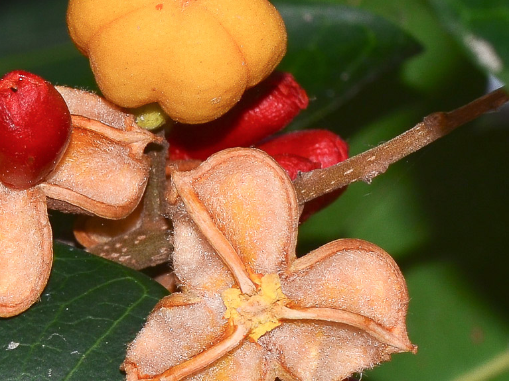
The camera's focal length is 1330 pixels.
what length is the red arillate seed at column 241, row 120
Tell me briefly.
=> My estimate is 1.5 cm.
